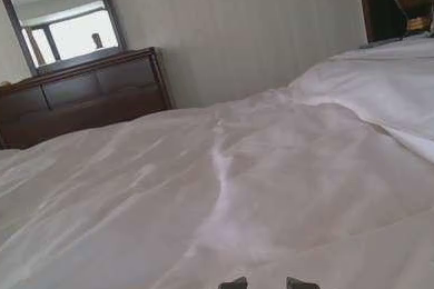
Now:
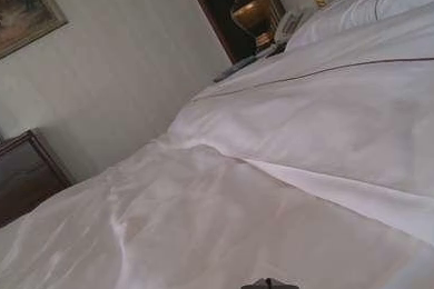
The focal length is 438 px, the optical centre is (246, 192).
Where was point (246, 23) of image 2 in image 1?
[404, 2]
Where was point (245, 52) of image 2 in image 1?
[388, 33]
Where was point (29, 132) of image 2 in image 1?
[151, 49]
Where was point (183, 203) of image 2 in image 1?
[305, 156]
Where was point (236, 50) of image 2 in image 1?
[377, 29]
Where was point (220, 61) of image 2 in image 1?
[357, 35]
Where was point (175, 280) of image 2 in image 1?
[284, 238]
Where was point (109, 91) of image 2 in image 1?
[237, 34]
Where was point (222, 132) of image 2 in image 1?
[368, 95]
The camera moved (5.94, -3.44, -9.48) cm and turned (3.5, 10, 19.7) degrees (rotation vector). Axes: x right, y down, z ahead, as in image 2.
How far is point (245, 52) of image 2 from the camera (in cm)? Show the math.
Same point in image 1: (388, 33)
Lens distortion: small
Corrected for the turn = (388, 33) rotated by (-3.5, -10, -19.7) degrees = (253, 43)
Disparity in y = 43 - 52 = -9 px, too small to triangulate
Estimated depth ~ 339.5 cm
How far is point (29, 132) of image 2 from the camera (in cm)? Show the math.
Same point in image 1: (151, 49)
Lens distortion: small
Corrected for the turn = (151, 49) rotated by (-3.5, -10, -19.7) degrees = (29, 125)
Disparity in y = 125 - 132 = -7 px, too small to triangulate
Estimated depth ~ 269.0 cm
